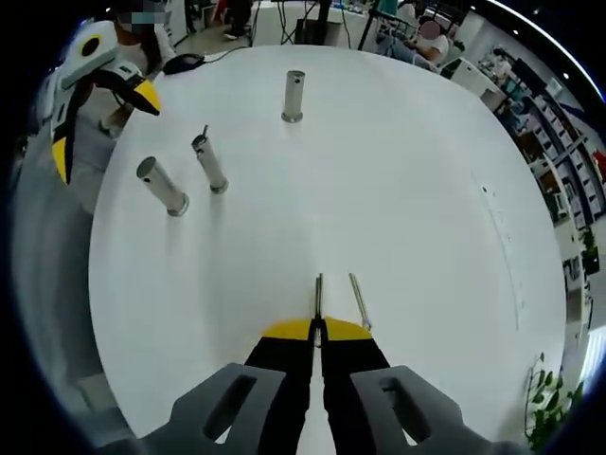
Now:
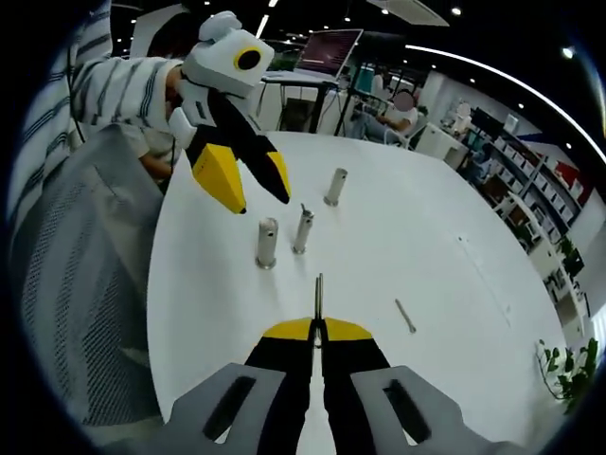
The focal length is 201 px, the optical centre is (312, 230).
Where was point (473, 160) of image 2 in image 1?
[511, 109]
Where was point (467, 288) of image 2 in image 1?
[479, 266]
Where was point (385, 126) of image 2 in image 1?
[414, 52]
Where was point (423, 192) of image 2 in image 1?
[443, 118]
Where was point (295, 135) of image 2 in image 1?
[280, 47]
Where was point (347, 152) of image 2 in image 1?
[343, 61]
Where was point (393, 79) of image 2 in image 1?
[427, 11]
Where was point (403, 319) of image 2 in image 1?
[356, 306]
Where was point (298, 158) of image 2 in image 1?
[270, 70]
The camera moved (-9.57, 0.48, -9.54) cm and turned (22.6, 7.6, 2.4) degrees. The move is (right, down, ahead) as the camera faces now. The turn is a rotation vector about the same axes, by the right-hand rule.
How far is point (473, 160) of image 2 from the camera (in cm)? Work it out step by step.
Match in image 1: (511, 109)
Lens distortion: too large to triangulate
Estimated depth ~ 277.1 cm
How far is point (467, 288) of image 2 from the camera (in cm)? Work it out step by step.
Match in image 1: (479, 266)
Lens distortion: too large to triangulate
Estimated depth ~ 28.3 cm
